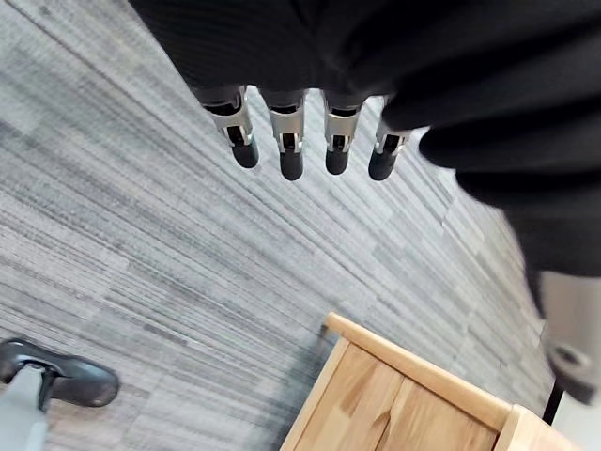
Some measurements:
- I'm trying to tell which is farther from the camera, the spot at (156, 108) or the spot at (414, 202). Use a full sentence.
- For the spot at (156, 108) versus the spot at (414, 202), the deeper object is the spot at (414, 202).
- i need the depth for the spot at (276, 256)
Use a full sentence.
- Seen from the camera, the spot at (276, 256) lies at a depth of 0.616 meters.
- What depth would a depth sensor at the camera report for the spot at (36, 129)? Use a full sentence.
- The estimated depth of the spot at (36, 129) from the camera is 0.405 meters.
